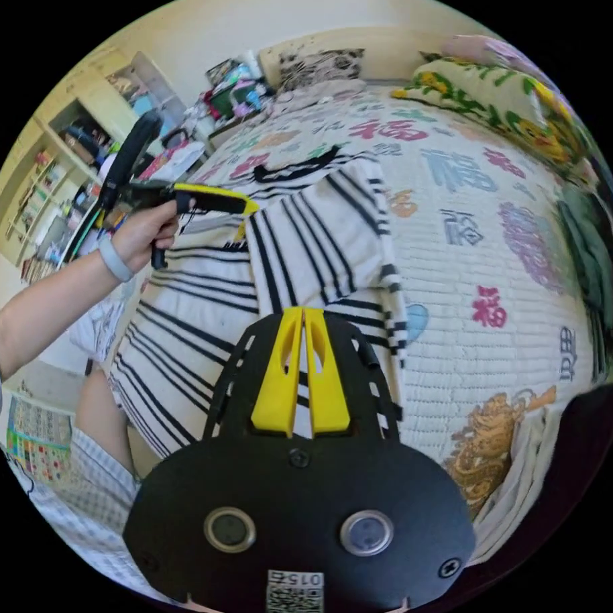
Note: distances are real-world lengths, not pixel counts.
As the crow flies, the spot at pixel (420, 375) to the spot at pixel (414, 284) is 0.079 meters.
Of the spot at pixel (322, 210) and the spot at pixel (281, 200), the camera is closer to the spot at pixel (322, 210).
Seen from the camera, the spot at pixel (420, 375) lies at a depth of 0.125 meters.
The spot at pixel (414, 284) is at a depth of 0.154 meters.
Comparing how far the spot at pixel (240, 256) and the spot at pixel (414, 377) are from the camera, the nearer is the spot at pixel (414, 377).
The distance from the camera to the spot at pixel (430, 422) is 0.108 meters.
